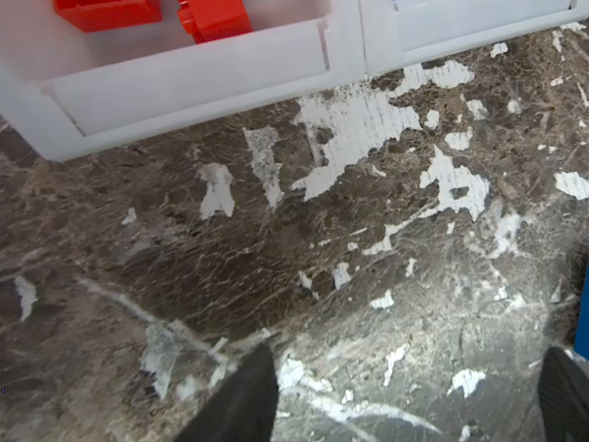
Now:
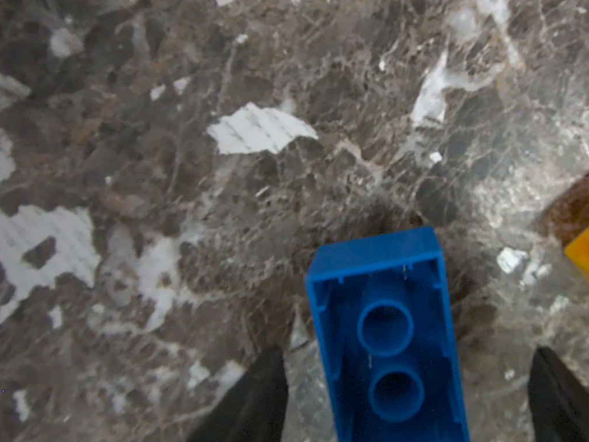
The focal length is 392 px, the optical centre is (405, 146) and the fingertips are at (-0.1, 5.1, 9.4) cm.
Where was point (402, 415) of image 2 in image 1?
out of view
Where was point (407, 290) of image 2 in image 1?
out of view
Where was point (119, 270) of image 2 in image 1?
[490, 219]
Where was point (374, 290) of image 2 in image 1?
out of view
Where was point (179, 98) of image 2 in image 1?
[548, 154]
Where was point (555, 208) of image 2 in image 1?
out of view
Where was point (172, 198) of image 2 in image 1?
[528, 197]
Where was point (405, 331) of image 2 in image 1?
out of view
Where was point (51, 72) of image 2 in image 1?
[503, 115]
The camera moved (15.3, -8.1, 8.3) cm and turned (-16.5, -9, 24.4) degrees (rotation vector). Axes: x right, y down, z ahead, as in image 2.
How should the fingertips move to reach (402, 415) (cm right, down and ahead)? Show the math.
In image 1: out of view, so can't triangulate
Depth ≈ 9.4 cm
Right of the camera ≈ -0.1 cm
Down from the camera ≈ 6.0 cm
From the fingertips = (right, down, depth) - fingertips = (-0.1, 6.0, 9.4) - (-0.1, 5.1, 9.4) = (0.0, 0.9, 0.0) cm
Between the fingers? yes
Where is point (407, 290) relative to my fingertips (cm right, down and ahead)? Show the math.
In image 1: out of view, so can't triangulate
Depth ≈ 9.7 cm
Right of the camera ≈ 0.0 cm
Down from the camera ≈ 3.3 cm
From the fingertips = (right, down, depth) - fingertips = (0.0, 3.3, 9.7) - (-0.1, 5.1, 9.4) = (0.1, -1.8, 0.3) cm
Between the fingers? maybe
